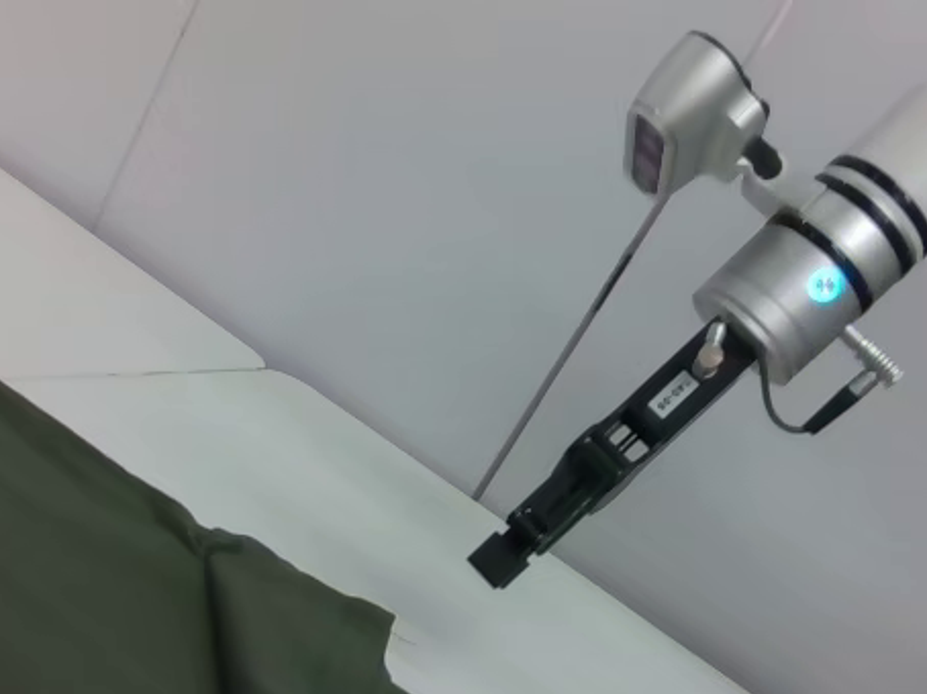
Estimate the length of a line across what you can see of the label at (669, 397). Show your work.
Physical size ~ 2.1 cm
Endpoints: (654, 413), (691, 375)
Apparent size = sqrt((691 - 654)**2 + (413 - 375)**2) = 53 px
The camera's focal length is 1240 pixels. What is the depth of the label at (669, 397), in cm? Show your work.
Depth = focal length * physical size / apparent size = 1240 * 2.1 / 53 = 49.1 cm
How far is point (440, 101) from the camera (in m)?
0.864
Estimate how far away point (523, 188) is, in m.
0.849
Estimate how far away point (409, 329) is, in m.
0.896
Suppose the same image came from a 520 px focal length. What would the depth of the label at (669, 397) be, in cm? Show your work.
Depth = focal length * physical size / apparent size = 520 * 2.1 / 53 = 20.6 cm
